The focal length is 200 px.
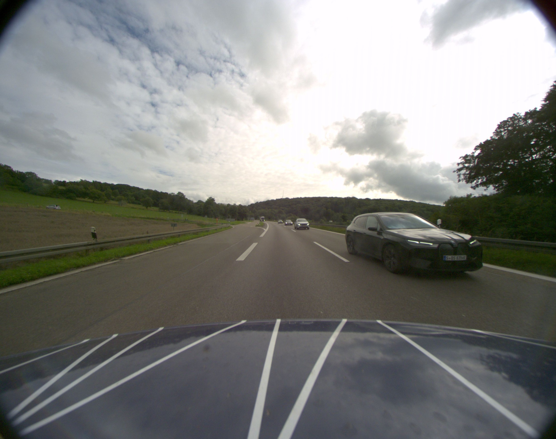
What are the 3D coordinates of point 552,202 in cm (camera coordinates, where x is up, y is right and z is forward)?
(308, 4430, 3161)

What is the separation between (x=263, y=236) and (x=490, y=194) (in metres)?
50.7

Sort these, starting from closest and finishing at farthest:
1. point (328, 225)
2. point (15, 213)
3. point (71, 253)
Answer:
1. point (71, 253)
2. point (328, 225)
3. point (15, 213)

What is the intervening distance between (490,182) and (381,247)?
197 feet

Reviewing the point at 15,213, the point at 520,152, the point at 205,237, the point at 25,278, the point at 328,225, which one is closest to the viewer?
the point at 25,278

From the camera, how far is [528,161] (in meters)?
41.9

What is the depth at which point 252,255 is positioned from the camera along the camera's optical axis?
9214 millimetres

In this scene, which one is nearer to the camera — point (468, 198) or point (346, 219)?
point (346, 219)

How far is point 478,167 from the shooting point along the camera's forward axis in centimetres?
4678

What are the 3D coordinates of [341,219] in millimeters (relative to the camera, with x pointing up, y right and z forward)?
(130, 3273, 10188)

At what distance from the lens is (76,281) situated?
569 centimetres

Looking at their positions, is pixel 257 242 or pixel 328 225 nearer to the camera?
pixel 257 242

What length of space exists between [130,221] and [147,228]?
45.2ft

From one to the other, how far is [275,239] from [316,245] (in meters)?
4.64

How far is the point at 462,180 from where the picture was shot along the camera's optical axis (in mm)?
49541

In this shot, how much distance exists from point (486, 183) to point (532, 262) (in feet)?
241

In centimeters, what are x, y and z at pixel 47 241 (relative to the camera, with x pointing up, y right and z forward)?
(-175, -2076, 1749)

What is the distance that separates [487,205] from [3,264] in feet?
198

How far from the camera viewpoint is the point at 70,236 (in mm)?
21254

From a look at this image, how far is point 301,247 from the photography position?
11.6 metres

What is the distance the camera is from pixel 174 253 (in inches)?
396

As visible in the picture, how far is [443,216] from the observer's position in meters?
47.0

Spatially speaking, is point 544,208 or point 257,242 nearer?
point 257,242
